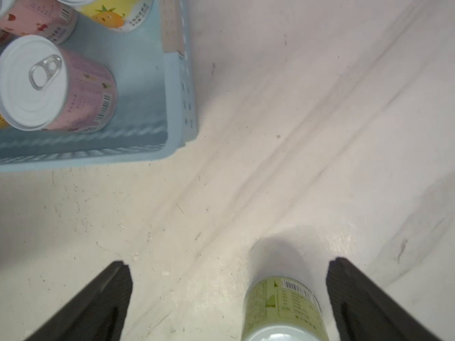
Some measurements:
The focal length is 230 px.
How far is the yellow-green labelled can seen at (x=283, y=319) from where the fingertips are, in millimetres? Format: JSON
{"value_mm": 109}
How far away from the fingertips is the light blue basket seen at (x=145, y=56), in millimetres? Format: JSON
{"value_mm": 217}
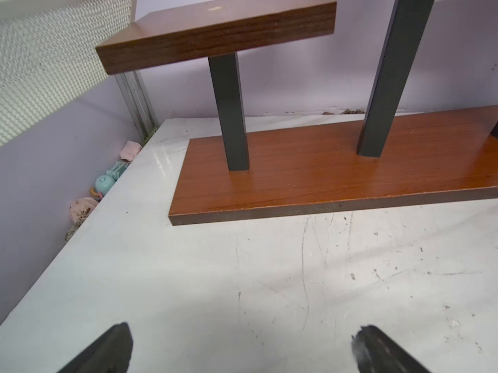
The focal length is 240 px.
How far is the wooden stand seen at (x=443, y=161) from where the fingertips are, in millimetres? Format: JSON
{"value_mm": 291}
